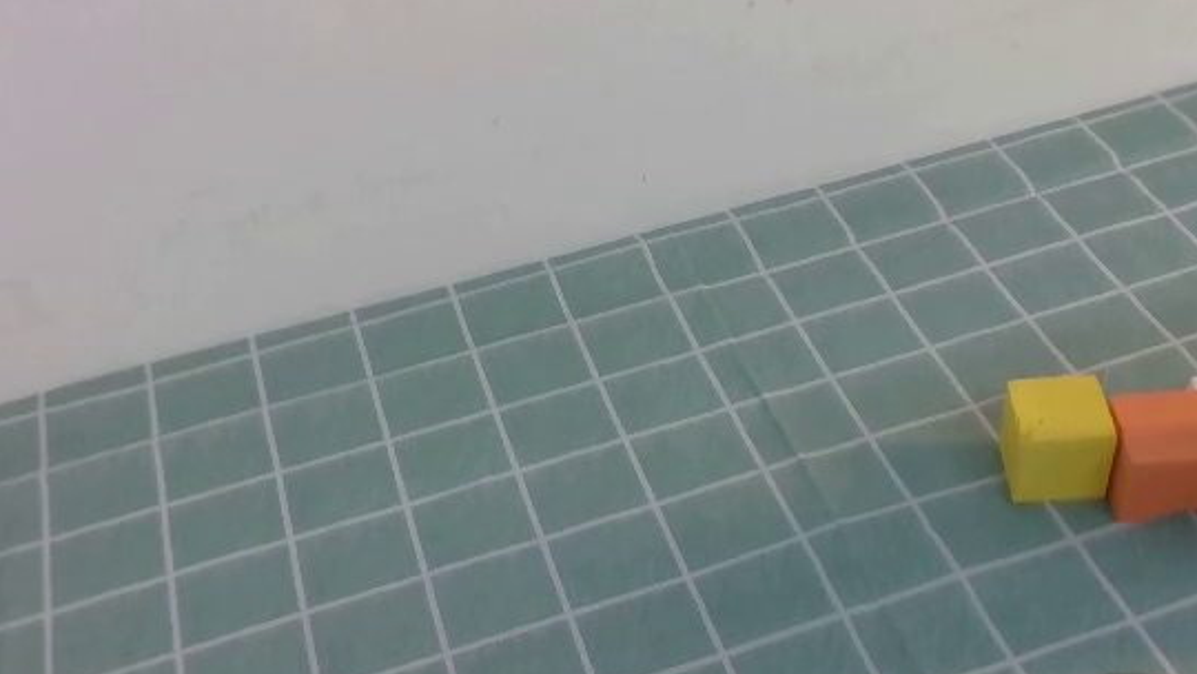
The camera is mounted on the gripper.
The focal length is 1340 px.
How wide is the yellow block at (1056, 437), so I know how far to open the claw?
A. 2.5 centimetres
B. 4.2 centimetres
B
